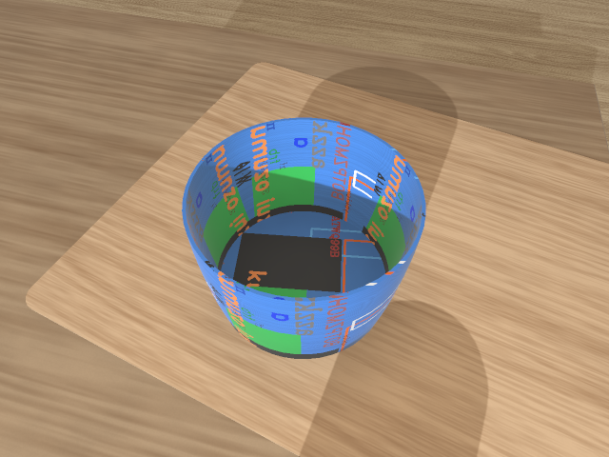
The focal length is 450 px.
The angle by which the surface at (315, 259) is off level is 0°.
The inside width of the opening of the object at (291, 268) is 11.6 centimeters.
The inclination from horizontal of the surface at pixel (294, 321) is 87°.
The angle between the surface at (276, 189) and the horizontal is 83°.
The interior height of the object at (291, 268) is 7.4 centimeters.
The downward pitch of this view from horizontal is 52°.
